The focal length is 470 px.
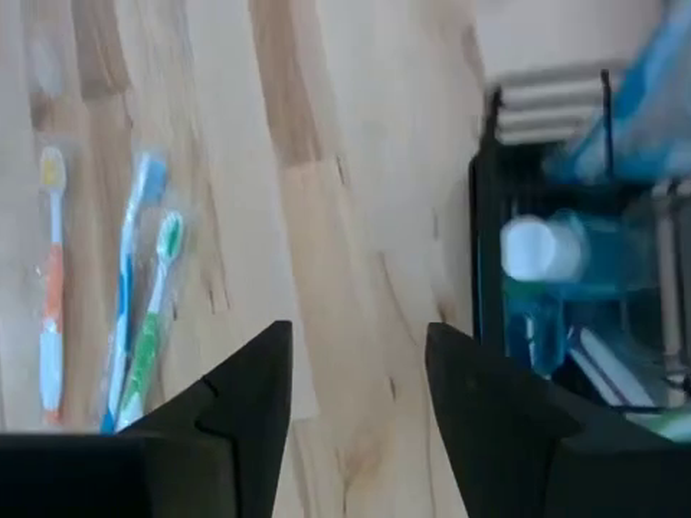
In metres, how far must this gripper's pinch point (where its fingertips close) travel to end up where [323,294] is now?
0.166

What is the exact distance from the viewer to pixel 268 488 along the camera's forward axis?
0.263ft

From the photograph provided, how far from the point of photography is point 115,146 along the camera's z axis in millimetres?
308

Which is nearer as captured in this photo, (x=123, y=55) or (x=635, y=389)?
(x=635, y=389)

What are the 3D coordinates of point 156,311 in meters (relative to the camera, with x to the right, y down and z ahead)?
(-0.120, 0.033, 0.288)

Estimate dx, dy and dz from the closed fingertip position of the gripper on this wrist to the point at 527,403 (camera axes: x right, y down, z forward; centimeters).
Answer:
(2.2, 0.2, -4.2)

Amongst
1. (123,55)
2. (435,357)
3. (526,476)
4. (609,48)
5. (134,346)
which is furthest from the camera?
(123,55)

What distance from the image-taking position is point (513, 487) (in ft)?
0.226

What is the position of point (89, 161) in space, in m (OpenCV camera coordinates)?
(-0.176, -0.067, 0.310)

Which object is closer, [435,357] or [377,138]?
[435,357]

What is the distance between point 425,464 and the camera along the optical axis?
10.06 inches

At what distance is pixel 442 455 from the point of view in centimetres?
25.5

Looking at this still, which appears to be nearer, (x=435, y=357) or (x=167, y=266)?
(x=435, y=357)

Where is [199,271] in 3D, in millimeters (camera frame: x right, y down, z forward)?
(-92, 8, 288)

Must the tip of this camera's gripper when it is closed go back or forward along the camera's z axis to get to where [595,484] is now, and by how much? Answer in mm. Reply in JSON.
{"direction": "back", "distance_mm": 57}

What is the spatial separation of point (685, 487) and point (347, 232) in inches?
9.40

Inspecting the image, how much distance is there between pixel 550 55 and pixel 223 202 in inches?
8.16

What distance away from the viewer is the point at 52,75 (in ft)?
1.058

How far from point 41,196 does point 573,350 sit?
0.344m

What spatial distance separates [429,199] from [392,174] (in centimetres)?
2.6

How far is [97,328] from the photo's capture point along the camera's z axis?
0.972 ft

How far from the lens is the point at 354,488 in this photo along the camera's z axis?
0.260 m

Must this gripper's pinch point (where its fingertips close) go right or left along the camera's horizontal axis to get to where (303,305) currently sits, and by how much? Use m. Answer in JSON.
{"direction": "left", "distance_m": 0.029}

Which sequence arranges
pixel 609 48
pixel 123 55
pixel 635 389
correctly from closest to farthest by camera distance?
pixel 635 389, pixel 609 48, pixel 123 55

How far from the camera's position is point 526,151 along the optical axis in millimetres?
262

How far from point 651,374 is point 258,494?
0.708ft

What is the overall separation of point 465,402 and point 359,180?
0.208m
